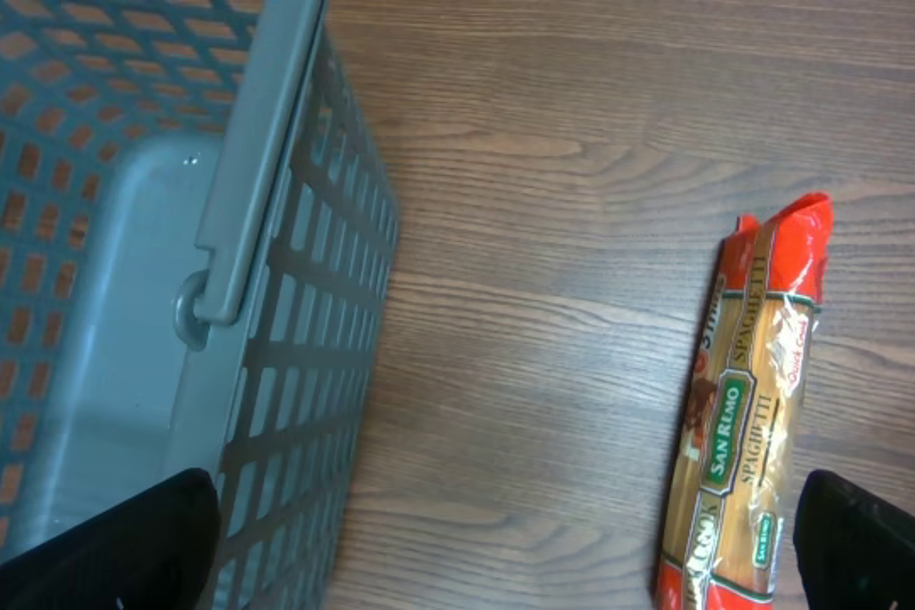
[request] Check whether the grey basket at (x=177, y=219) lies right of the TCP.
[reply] no
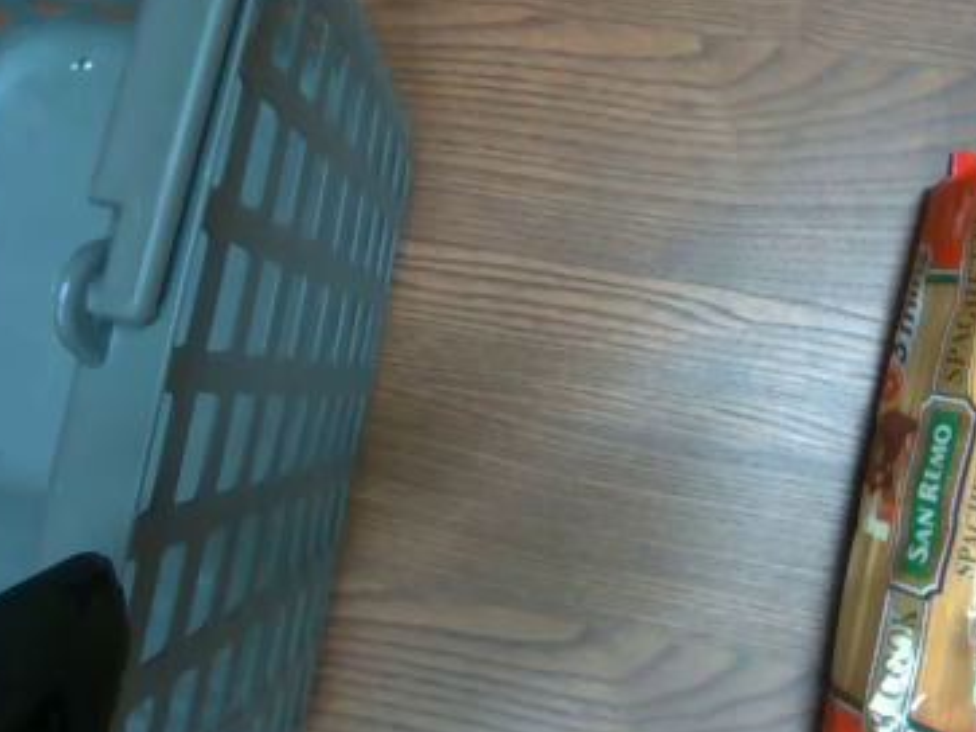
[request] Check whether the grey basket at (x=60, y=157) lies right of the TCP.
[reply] no
